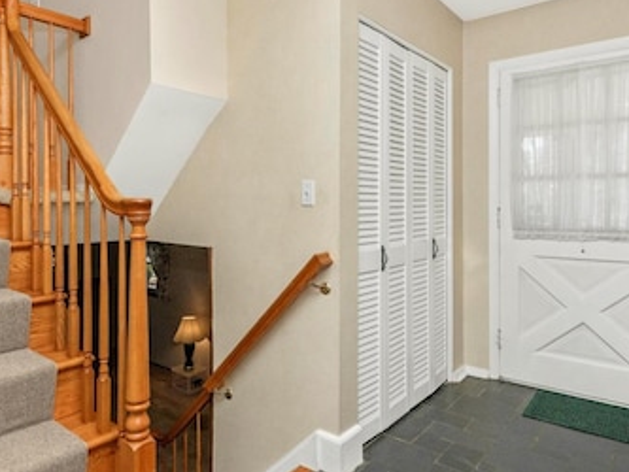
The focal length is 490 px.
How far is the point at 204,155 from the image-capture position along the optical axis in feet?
9.29

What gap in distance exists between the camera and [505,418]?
2.94 m

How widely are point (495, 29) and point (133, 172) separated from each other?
2581 millimetres

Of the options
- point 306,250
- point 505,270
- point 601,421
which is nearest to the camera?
point 306,250

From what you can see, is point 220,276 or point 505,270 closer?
point 220,276

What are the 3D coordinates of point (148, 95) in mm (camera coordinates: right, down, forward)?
(-848, -715, 2380)

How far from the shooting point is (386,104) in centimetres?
262

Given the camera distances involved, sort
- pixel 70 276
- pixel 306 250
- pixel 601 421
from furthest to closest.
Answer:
pixel 601 421
pixel 306 250
pixel 70 276

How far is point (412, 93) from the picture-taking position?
2898 millimetres

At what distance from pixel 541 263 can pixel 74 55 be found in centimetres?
316

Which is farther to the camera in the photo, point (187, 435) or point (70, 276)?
point (187, 435)

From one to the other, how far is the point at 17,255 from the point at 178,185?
3.79ft

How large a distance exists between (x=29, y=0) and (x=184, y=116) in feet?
5.23

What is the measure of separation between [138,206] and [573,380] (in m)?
2.90

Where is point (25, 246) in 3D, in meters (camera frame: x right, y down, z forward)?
(-1.26, 0.04, 2.02)

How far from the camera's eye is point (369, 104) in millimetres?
2500

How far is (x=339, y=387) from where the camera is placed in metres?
2.31

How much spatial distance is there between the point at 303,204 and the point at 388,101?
0.76 meters

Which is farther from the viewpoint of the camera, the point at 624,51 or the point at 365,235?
the point at 624,51

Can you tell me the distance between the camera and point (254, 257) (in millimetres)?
2626

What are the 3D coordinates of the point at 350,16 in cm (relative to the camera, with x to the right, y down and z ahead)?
(16, -104, 230)

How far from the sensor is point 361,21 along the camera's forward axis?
7.90 feet

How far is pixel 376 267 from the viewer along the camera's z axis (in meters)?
2.61
